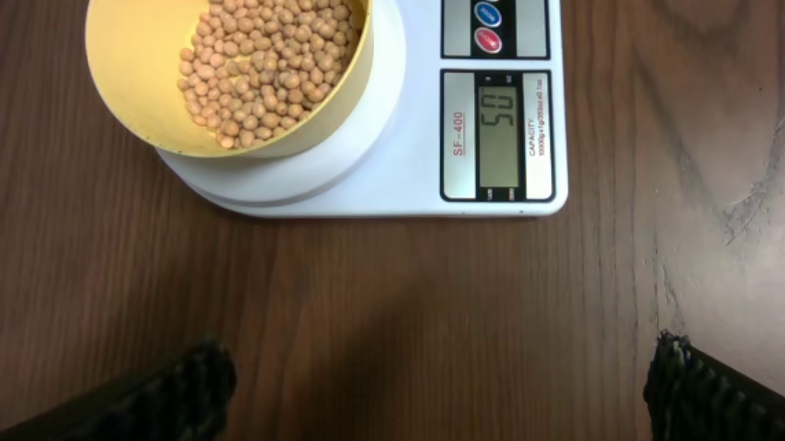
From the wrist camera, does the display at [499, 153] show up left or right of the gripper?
Hmm, right.
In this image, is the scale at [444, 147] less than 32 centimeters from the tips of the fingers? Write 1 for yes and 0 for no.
1
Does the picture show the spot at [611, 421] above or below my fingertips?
In the picture, the spot at [611, 421] is below the fingertips.
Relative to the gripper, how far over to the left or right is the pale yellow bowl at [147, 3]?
Maybe 13.0 centimeters to the left.
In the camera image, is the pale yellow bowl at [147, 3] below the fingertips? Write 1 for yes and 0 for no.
0.
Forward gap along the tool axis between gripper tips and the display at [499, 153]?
Roughly 13.4 centimeters.
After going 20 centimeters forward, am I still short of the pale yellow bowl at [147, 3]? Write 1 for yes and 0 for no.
0
